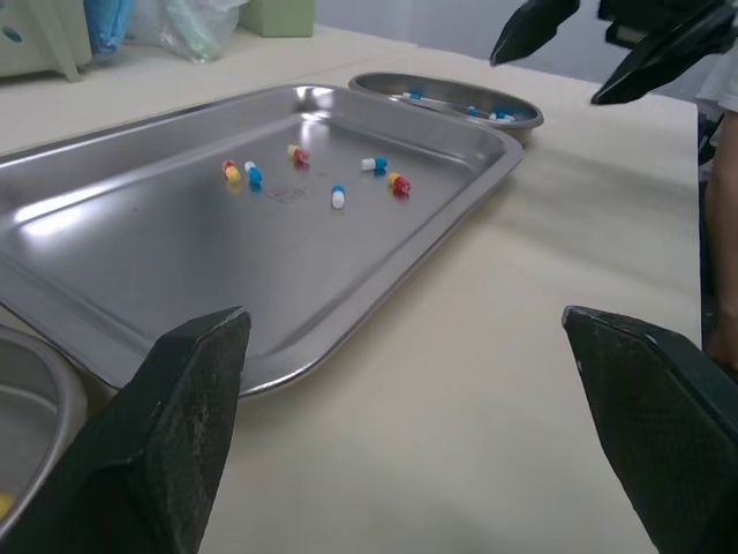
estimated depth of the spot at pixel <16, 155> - 8.9 in
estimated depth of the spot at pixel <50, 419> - 5.3 in
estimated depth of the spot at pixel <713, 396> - 2.4 in
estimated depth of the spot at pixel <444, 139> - 13.7 in
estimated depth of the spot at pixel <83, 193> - 9.7 in
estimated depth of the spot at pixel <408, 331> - 7.5 in
